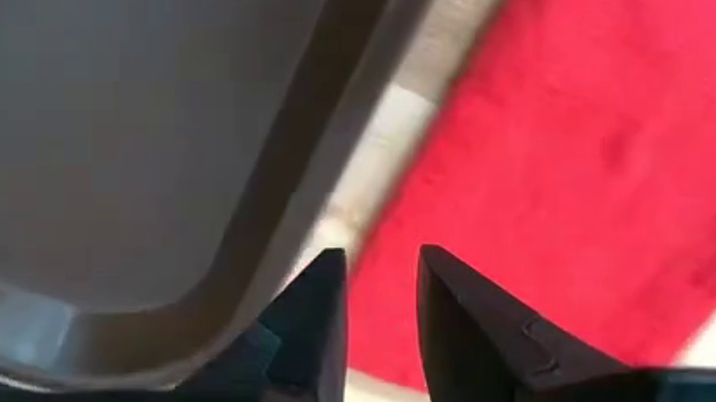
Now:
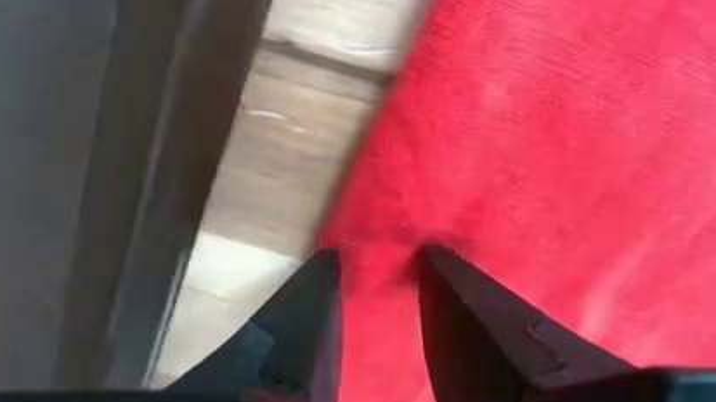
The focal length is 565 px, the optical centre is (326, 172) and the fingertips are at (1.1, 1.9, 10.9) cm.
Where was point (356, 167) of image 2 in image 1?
[492, 32]
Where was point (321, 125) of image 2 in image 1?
[472, 0]
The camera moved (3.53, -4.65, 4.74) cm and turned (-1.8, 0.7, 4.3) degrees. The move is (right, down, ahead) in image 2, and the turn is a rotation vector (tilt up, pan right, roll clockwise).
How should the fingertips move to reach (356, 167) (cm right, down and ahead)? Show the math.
Same point in image 1: (492, 32)
Lens distortion: small
Without the rotation = (492, 32) rotated by (1.8, -0.7, -4.3) degrees = (474, 2)
Parallax in y = 2 − 167 = -165 px
Pixels from centre = 2 − 172 = -170 px
Depth = (focal length × move down − pixels from centre × move ahead) ÷ parallax = (565 × (-4.65) − (-170) × 4.74) ÷ (-165) = (-2627.25 − (-805.8)) ÷ (-165) = -1821.45 ÷ (-165) = 11.0 cm
Right of the camera = (x − centre x) × depth ÷ focal length = (356 − 326) × 11.0 ÷ 565 = 0.6 cm
Down from the camera = (y − centre y) × depth ÷ focal length = (167 − 172) × 11.0 ÷ 565 = -0.1 cm
From the fingertips = (right, down, depth) − fingertips = (0.6, -0.1, 11.0) − (1.1, 1.9, 10.9) = (-0.5, -2.0, 0.1) cm
Between the fingers? maybe
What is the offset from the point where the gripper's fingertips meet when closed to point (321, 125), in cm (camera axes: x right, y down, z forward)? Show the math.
Same point in image 1: (472, 0)
Lens distortion: small
Without the rotation = (472, 0) rotated by (1.8, -0.7, -4.3) degrees = (452, -29)
Parallax in y = -29 − 125 = -154 px
Pixels from centre = -29 − 172 = -201 px
Depth = (focal length × move down − pixels from centre × move ahead) ÷ parallax = (565 × (-4.65) − (-201) × 4.74) ÷ (-154) = (-2627.25 − (-952.74)) ÷ (-154) = -1674.51 ÷ (-154) = 10.9 cm
Right of the camera = (x − centre x) × depth ÷ focal length = (321 − 326) × 10.9 ÷ 565 = -0.1 cm
Down from the camera = (y − centre y) × depth ÷ focal length = (125 − 172) × 10.9 ÷ 565 = -0.9 cm
From the fingertips = (right, down, depth) − fingertips = (-0.1, -0.9, 10.9) − (1.1, 1.9, 10.9) = (-1.2, -2.8, 0.0) cm
Between the fingers? no
